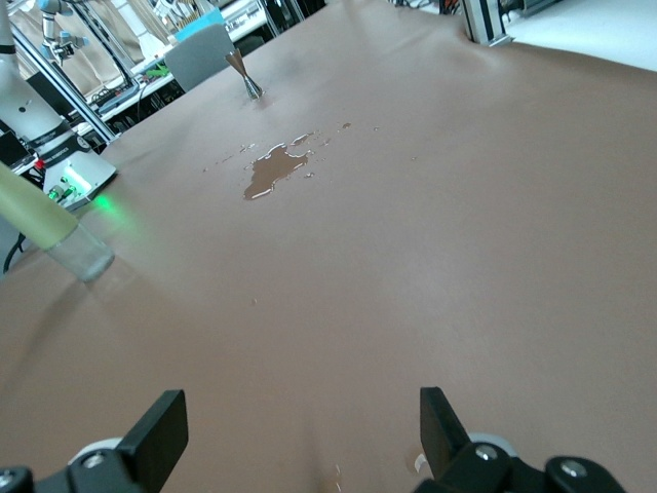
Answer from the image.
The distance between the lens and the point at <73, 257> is 66.6 cm.
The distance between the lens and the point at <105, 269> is 70.1 cm.
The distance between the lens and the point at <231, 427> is 32.9 cm.
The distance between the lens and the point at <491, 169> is 41.0 cm.
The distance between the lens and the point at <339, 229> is 46.0 cm.
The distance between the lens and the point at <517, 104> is 47.3 cm.
